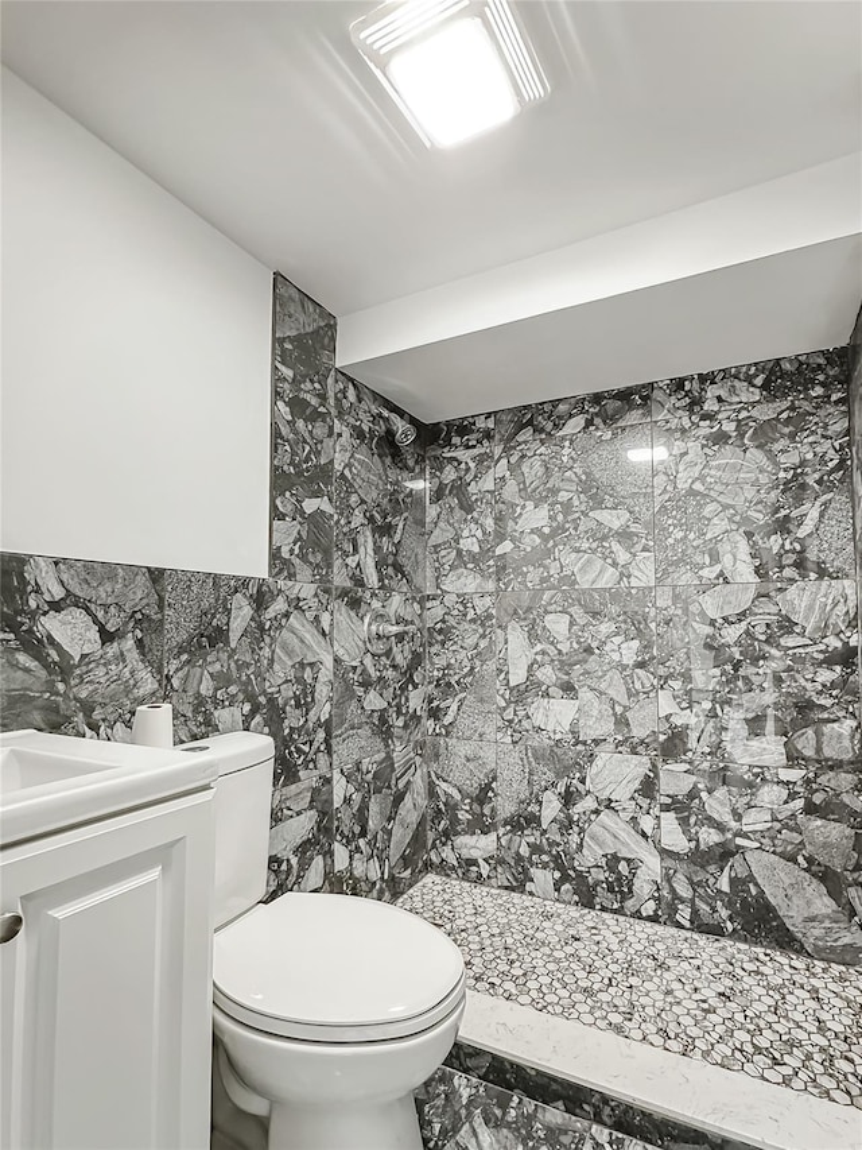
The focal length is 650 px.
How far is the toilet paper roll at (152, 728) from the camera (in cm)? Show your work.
Endpoints: (153, 703), (153, 747)
Physical span ≈ 9.8 cm
Span in the image = 747 - 703 = 44 px
Depth = focal length × physical span / span in the image = 650 × 9.8 / 44 = 144.8 cm
